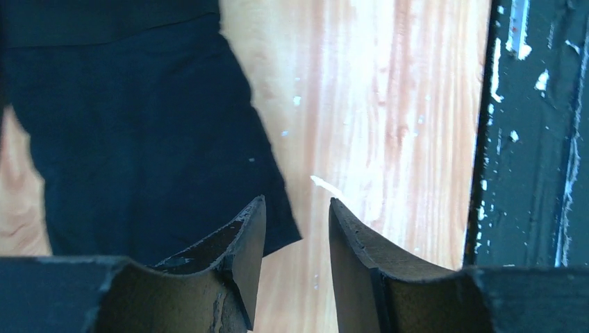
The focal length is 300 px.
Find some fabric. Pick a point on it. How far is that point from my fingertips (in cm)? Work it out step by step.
Where the fingertips would meet: pixel (297, 204), depth ≈ 14.9 cm
Fabric: pixel (137, 117), depth ≈ 22.0 cm
Forward = object depth − fingertip depth = 22.0 − 14.9 = 7.1 cm
Right of the fingertips ≈ -11.8 cm
Down from the fingertips ≈ -5.6 cm
Straight-line distance = √(forward² + right² + down²) = √(7.1² + (-11.8)² + (-5.6)²) = 14.9 cm
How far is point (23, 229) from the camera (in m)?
0.24
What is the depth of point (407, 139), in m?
0.23
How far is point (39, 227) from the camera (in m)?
0.24
